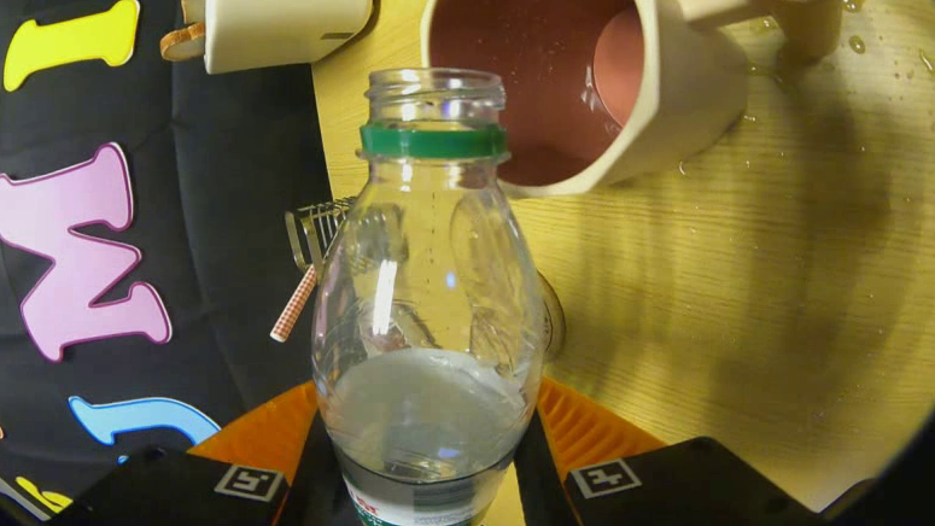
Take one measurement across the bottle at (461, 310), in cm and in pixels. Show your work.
Physical size ≈ 5.6 cm
Edge pixels: (319, 310), (543, 310)
Size in pixels = 543 - 319 = 224 px
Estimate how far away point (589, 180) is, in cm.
9.9
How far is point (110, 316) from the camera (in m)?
0.448
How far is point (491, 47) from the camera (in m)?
0.145
